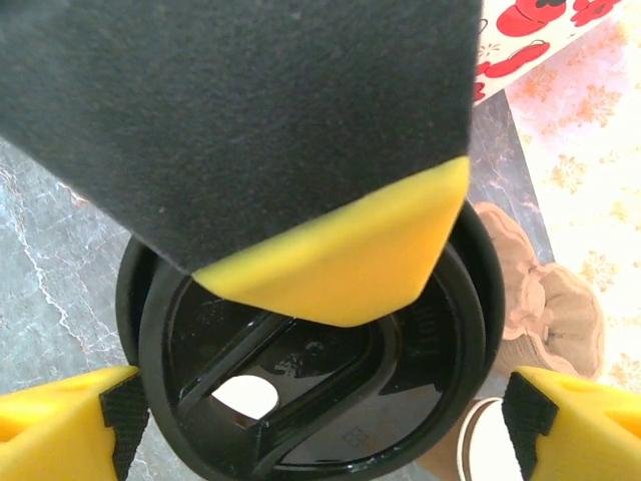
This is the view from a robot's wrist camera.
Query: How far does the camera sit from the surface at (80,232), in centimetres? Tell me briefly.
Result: From the viewpoint of this photo, the surface at (80,232) is 30.3 centimetres away.
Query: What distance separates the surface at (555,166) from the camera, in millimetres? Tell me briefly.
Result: The range from the camera to the surface at (555,166) is 571 millimetres.
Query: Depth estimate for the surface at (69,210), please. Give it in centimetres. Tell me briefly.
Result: From the viewpoint of this photo, the surface at (69,210) is 30.3 centimetres away.
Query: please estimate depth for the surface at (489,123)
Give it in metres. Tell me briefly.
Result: The camera sees the surface at (489,123) at a depth of 0.562 metres.
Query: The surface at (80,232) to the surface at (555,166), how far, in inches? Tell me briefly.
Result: The surface at (80,232) and the surface at (555,166) sit about 23.7 inches from each other.
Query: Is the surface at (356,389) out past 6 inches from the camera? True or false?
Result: False.
